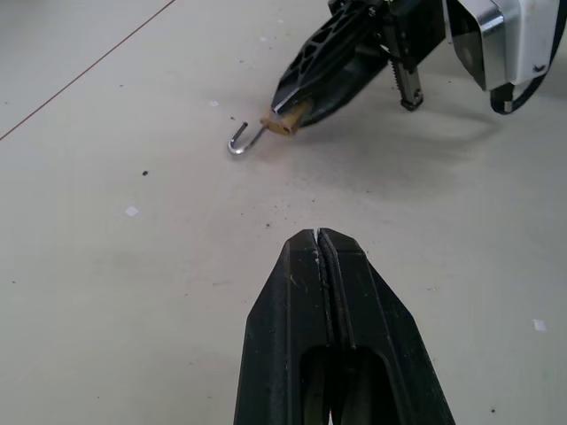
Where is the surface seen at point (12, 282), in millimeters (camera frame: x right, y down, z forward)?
(-114, 29, 146)

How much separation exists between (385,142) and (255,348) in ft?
0.563

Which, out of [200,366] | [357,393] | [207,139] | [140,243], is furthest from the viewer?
[207,139]

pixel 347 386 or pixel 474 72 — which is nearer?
pixel 347 386

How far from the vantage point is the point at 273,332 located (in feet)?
0.203

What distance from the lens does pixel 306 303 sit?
66mm

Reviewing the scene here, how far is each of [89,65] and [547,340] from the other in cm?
30.8

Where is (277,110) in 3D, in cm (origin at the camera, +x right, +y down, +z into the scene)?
(-0.3, -5.4, 18.4)

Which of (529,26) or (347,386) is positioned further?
(529,26)

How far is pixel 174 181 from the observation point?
0.600 feet

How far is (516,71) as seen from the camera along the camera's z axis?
15.0cm

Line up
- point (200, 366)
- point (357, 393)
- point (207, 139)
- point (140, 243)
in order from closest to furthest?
point (357, 393) → point (200, 366) → point (140, 243) → point (207, 139)

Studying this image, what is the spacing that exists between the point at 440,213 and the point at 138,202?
0.152m

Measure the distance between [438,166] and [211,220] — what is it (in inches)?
5.09

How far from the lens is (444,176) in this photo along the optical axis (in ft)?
0.632

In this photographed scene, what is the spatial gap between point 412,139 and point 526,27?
7.9 cm

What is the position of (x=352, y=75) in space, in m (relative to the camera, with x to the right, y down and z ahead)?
(0.036, -0.073, 0.184)

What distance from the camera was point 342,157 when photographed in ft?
0.646

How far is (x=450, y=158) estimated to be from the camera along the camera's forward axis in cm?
20.1

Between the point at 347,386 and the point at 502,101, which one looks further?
the point at 502,101

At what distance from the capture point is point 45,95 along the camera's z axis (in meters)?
0.223

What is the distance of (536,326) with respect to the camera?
143mm
